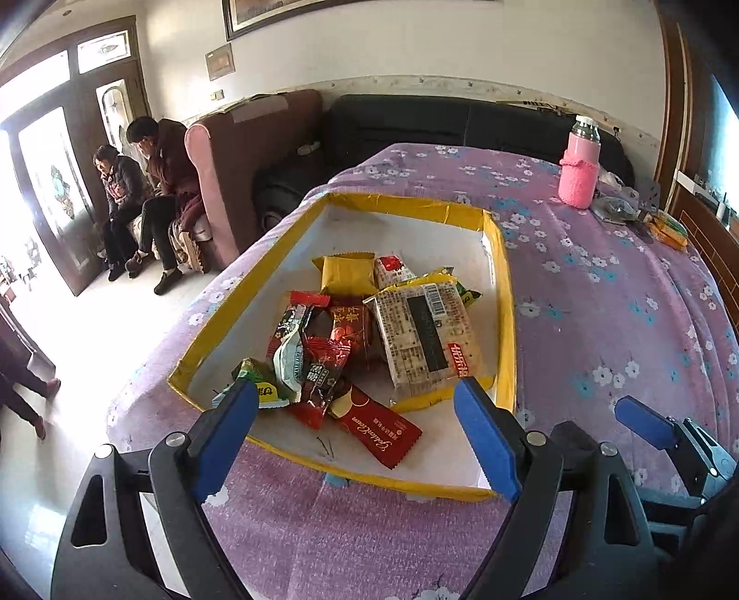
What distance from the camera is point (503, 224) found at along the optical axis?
0.376 meters

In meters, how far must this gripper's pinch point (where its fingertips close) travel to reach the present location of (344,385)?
0.076

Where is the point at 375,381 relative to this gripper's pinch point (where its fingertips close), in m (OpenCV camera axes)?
(0.014, 0.026, 0.081)

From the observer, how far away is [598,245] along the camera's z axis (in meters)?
0.325

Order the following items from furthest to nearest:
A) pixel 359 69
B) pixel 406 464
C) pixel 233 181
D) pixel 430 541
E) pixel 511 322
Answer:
1. pixel 359 69
2. pixel 233 181
3. pixel 511 322
4. pixel 406 464
5. pixel 430 541

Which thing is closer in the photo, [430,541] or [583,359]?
[430,541]

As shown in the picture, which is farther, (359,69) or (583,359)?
(359,69)

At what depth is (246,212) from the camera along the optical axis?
1.382m

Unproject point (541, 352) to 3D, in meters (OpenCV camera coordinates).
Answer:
(0.168, 0.046, 0.218)

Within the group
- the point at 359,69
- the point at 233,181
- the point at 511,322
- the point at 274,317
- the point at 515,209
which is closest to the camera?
the point at 511,322

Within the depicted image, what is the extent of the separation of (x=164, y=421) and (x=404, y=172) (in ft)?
1.835

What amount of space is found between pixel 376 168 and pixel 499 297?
407mm

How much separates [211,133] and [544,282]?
1.331 m

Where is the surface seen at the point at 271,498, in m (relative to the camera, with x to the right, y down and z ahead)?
(-0.055, 0.128, 0.147)

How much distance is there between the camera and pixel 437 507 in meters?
0.141

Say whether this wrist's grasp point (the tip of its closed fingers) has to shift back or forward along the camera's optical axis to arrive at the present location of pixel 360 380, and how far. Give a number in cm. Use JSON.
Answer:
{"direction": "forward", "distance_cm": 8.3}

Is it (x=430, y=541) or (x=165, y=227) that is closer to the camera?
(x=430, y=541)

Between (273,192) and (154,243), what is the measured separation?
1.019 metres

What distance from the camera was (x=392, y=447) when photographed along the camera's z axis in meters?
0.169

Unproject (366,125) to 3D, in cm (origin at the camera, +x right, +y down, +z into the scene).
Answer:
(5.8, -105.2, 145.7)

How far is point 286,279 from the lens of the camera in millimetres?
299

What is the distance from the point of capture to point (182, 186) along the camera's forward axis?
1.388 metres

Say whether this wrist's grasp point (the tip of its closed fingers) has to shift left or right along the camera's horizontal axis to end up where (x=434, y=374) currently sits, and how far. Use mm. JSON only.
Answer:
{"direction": "right", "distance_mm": 55}

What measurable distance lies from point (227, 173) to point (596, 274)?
4.672 ft

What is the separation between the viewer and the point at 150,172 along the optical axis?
128.4cm

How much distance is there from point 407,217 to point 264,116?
132.1cm

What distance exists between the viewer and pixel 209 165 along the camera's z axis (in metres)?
1.096
